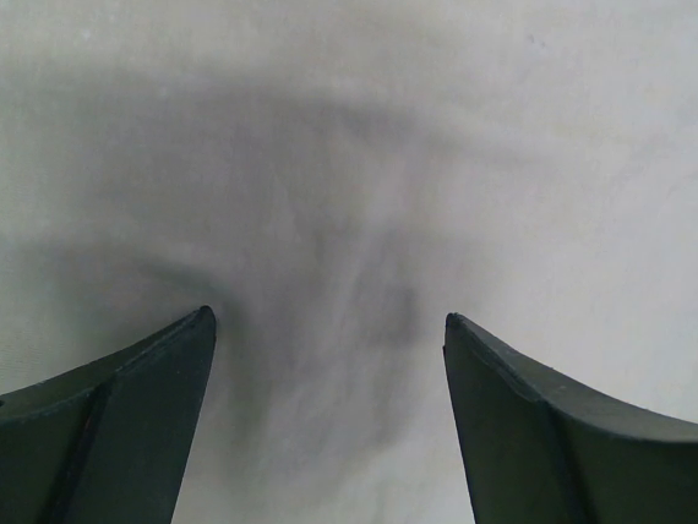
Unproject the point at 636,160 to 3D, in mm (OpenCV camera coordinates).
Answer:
(126, -44, 209)

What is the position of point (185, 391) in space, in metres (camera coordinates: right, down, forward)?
(-0.043, 0.034, 0.124)

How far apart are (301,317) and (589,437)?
11.5 centimetres

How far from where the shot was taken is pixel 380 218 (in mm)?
167

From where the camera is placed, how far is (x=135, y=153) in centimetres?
13.1

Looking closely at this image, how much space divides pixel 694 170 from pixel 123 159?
0.248 m

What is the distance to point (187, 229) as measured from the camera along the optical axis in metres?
0.142

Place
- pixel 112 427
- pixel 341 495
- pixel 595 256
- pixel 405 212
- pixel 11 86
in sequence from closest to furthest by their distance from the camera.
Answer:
1. pixel 112 427
2. pixel 11 86
3. pixel 405 212
4. pixel 341 495
5. pixel 595 256

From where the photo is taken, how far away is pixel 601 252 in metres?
0.217

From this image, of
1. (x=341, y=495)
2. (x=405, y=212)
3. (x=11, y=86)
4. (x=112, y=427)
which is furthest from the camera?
(x=341, y=495)

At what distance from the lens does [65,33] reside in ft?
0.384

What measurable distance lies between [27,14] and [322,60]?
0.075 m

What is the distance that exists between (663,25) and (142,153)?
0.675 feet

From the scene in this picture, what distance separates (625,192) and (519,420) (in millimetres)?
168

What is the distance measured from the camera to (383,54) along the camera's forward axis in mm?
151

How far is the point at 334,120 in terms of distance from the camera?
0.494 ft

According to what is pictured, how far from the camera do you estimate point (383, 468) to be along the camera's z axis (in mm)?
201

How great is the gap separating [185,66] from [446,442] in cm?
17.9

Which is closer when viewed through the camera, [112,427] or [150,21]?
[112,427]

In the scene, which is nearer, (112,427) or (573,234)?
(112,427)

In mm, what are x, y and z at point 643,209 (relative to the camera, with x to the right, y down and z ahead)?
(136, -24, 220)

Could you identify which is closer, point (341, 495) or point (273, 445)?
point (273, 445)

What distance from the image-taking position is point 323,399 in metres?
0.179
